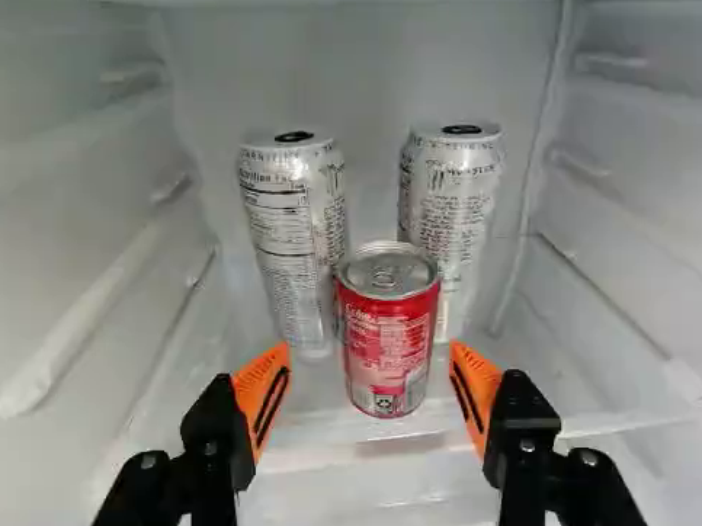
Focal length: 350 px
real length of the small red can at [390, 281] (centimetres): 11
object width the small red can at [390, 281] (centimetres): 5
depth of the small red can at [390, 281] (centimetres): 18
